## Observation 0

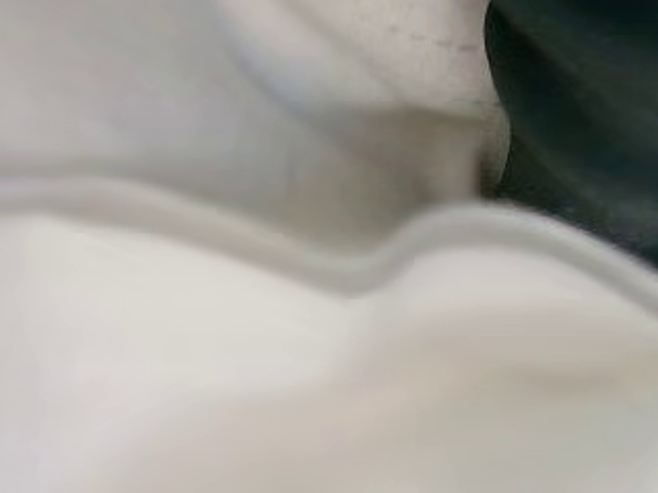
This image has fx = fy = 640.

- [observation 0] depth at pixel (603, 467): 3.6 in
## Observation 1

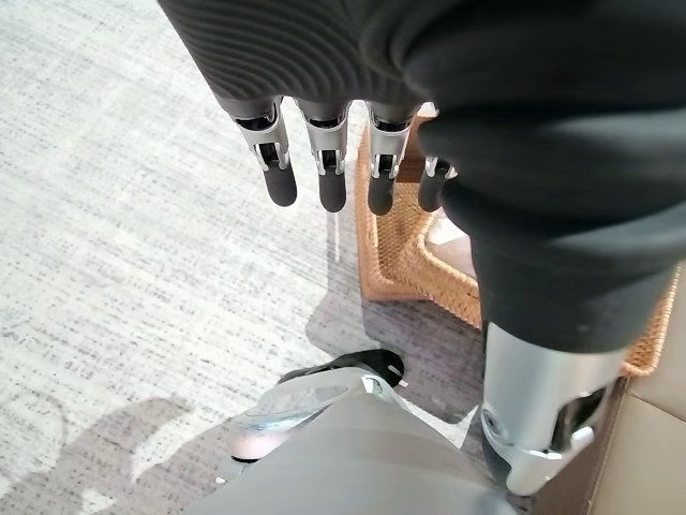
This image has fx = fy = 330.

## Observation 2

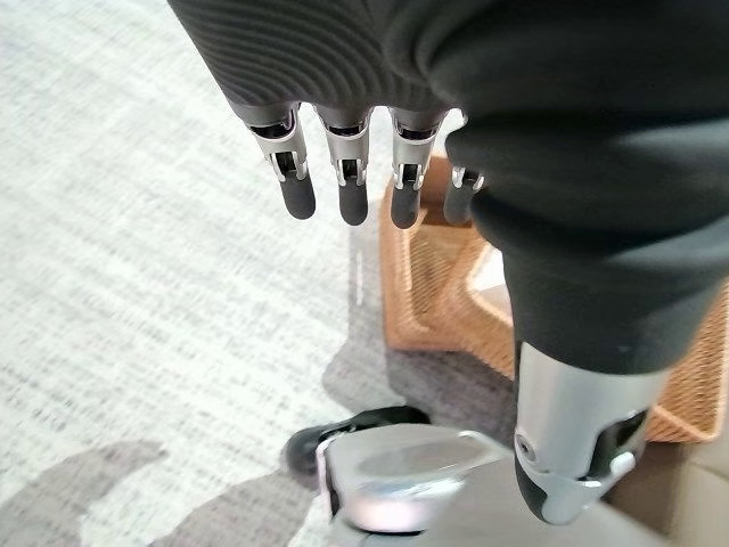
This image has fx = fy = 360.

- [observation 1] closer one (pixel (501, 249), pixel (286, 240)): pixel (501, 249)
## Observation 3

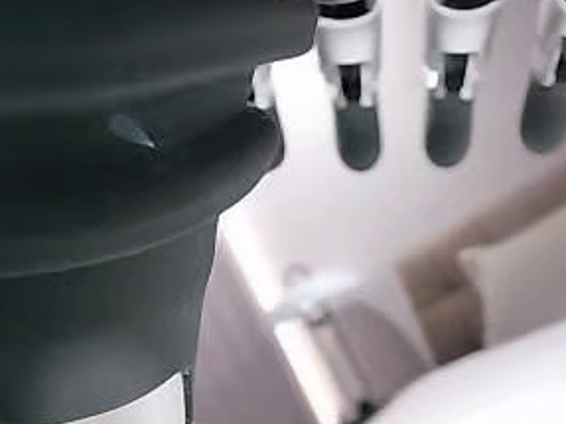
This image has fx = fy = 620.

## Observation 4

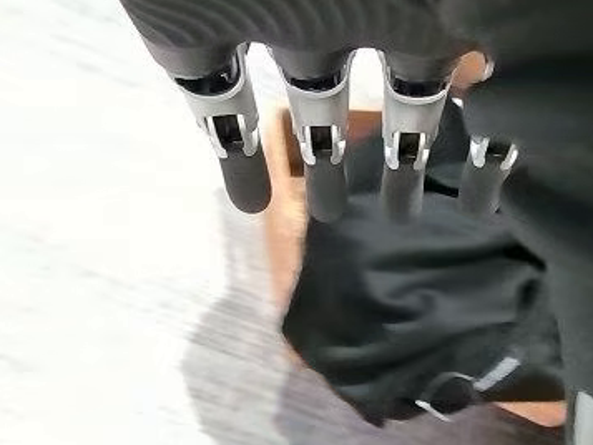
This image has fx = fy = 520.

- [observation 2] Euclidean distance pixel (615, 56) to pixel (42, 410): 23.3 in
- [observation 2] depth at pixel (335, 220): 22.9 in
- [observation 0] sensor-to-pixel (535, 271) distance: 3.3 in
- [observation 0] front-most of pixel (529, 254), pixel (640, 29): pixel (640, 29)
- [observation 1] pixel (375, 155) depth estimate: 5.8 in
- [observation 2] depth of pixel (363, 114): 5.0 in
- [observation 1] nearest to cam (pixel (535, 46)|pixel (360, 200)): pixel (535, 46)
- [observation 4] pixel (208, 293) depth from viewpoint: 24.2 in
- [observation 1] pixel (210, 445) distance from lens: 18.6 in
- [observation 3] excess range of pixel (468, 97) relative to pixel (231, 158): 4.1 in
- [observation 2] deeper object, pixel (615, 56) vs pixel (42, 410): pixel (42, 410)
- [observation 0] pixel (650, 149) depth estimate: 2.7 in
